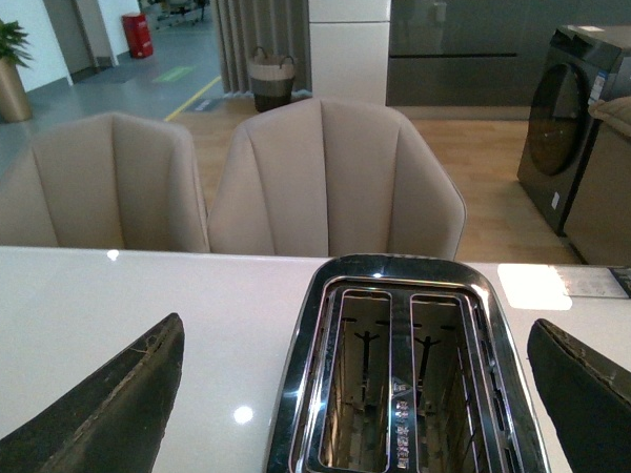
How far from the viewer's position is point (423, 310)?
1.106 ft

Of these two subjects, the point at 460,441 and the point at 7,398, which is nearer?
the point at 460,441

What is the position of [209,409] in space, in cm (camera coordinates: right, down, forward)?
(-12.0, 19.6, 47.4)

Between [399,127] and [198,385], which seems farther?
[399,127]

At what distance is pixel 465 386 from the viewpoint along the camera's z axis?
292mm

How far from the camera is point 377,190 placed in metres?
0.878

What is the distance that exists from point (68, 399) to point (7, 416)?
1.767 ft

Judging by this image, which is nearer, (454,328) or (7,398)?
(454,328)

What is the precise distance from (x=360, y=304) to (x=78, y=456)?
291 millimetres

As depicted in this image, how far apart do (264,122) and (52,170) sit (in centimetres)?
43.9

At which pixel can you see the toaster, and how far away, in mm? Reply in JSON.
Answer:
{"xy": [405, 402], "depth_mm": 251}

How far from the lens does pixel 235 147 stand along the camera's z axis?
0.815 metres

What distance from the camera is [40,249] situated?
76.9 centimetres

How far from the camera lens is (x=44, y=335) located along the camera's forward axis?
22.80 inches

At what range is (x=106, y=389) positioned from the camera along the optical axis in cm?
7.3

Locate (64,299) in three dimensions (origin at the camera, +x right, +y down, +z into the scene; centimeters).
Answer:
(-38.7, 9.7, 64.5)

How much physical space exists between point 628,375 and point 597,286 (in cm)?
66.0

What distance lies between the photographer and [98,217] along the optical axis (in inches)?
33.90
